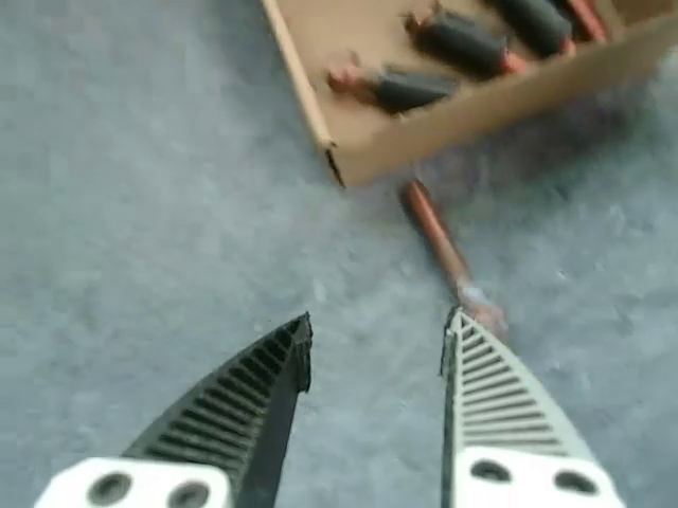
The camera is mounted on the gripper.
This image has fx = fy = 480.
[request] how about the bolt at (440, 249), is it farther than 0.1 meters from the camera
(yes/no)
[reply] yes
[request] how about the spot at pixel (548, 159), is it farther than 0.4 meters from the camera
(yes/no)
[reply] no
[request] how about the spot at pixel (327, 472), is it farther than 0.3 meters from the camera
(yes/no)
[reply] no
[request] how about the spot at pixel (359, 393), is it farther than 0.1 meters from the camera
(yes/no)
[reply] yes
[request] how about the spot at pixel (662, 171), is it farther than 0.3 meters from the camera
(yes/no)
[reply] no
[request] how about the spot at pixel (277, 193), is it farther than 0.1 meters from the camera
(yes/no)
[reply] yes
